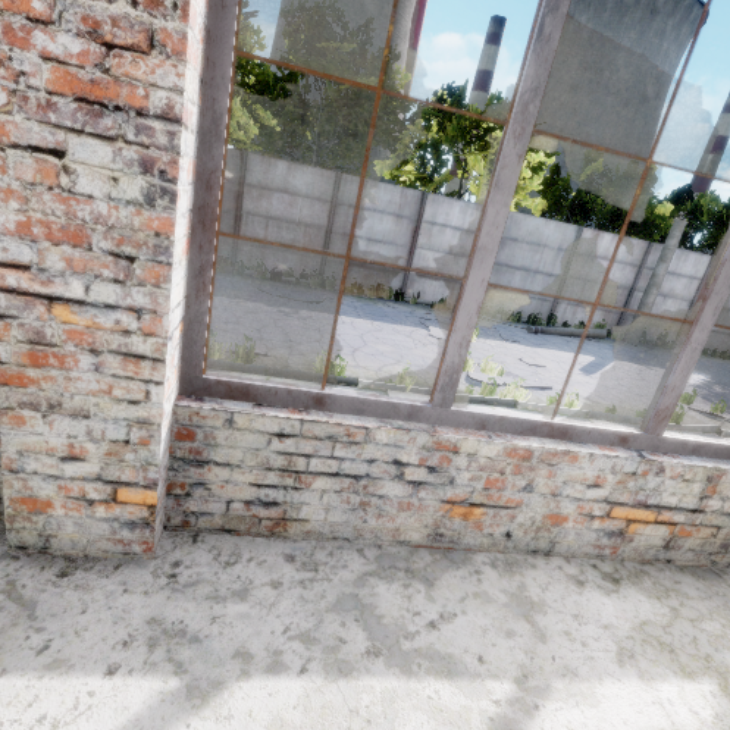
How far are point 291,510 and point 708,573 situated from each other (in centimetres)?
263

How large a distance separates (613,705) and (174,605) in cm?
185

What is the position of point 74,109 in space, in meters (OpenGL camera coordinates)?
(-0.93, 0.81, -1.49)

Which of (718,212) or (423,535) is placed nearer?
(423,535)

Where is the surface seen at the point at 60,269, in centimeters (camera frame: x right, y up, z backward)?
(-108, 34, -164)

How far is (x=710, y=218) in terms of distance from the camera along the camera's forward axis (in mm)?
21905

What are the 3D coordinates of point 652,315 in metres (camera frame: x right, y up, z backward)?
(11.58, 1.98, -19.26)

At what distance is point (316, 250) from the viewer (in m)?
16.3

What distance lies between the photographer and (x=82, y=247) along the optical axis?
1.63 metres

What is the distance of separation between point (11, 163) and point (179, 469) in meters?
1.37

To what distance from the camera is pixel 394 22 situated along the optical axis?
73.9 meters

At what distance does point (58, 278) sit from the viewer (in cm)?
165

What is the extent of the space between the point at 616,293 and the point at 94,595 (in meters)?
20.4

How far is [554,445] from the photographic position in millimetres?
2535

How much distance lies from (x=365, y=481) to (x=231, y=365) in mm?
5616

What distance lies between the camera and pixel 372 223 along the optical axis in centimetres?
1631

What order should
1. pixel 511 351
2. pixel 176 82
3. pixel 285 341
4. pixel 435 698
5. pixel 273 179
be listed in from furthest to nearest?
pixel 273 179 → pixel 511 351 → pixel 285 341 → pixel 435 698 → pixel 176 82

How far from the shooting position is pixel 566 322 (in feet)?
59.0

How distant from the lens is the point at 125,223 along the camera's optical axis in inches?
64.1

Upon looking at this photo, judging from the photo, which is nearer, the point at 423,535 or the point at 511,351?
the point at 423,535

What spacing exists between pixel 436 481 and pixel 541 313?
16417 mm

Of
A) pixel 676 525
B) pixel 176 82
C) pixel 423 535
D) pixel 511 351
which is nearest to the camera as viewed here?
pixel 176 82

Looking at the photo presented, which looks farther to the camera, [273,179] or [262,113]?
[262,113]
